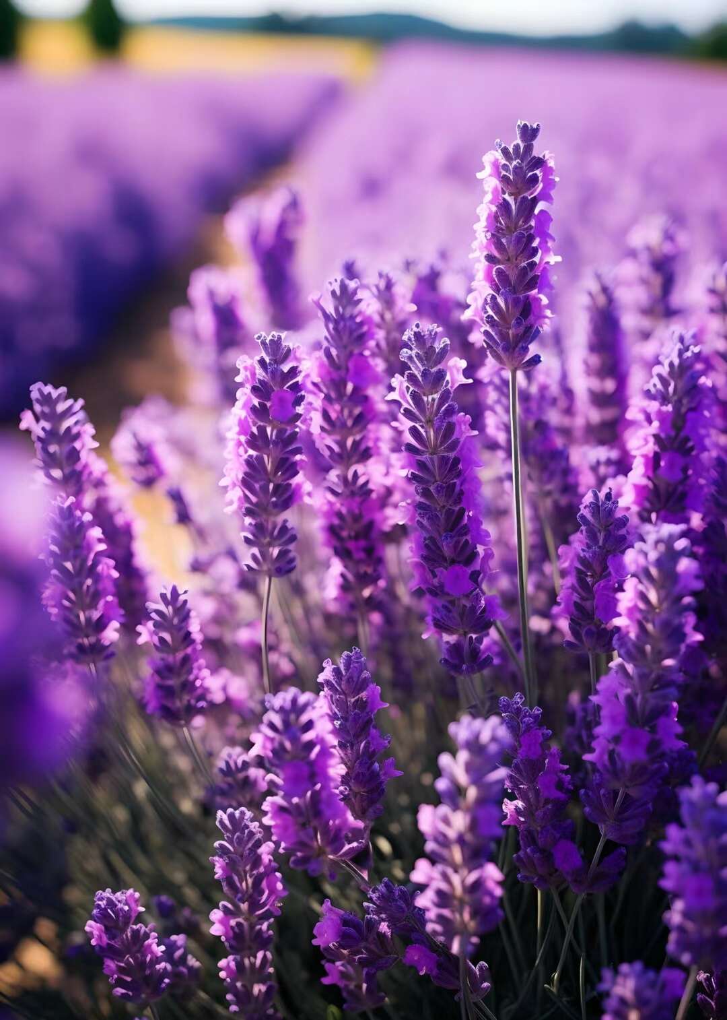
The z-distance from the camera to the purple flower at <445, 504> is 243 millimeters.
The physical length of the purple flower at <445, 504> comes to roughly 65 millimeters.
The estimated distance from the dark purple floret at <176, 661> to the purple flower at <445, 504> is 64 millimeters.
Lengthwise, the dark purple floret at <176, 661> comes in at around 28 millimeters.
